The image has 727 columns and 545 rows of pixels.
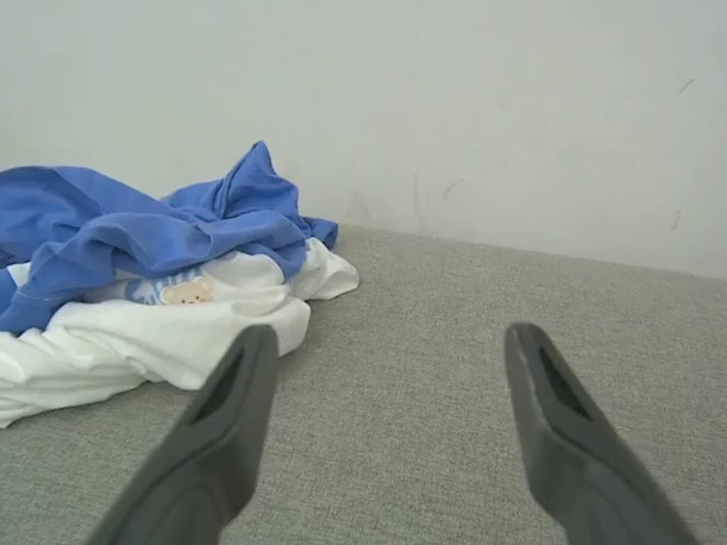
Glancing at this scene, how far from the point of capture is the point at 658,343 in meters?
0.349

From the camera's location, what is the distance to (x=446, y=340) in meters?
0.348

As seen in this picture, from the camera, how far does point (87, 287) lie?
11.88 inches

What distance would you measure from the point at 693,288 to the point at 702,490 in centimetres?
21.8

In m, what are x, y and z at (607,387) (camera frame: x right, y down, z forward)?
(0.130, 0.062, 0.310)

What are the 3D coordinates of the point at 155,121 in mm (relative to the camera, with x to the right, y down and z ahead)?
(-237, -170, 685)

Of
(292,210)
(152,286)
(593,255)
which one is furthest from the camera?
(593,255)

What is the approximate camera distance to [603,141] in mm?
550

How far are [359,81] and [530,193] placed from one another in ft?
0.679

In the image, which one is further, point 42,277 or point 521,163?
point 521,163

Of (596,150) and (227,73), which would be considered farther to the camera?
(227,73)

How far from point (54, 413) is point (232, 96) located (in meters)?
0.421

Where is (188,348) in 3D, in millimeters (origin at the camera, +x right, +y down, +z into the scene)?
(-83, 36, 289)

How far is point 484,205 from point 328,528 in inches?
17.22

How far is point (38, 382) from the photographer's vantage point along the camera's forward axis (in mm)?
289

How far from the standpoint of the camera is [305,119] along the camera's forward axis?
62.9 centimetres

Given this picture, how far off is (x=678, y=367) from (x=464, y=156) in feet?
1.089

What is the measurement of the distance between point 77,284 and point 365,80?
378mm

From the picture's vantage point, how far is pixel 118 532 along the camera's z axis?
6.8 centimetres

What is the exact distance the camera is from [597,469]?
0.071m

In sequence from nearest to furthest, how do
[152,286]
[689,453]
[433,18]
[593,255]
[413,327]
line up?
[689,453] → [152,286] → [413,327] → [433,18] → [593,255]

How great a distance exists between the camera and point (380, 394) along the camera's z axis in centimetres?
30.8

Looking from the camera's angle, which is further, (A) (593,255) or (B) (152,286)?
(A) (593,255)
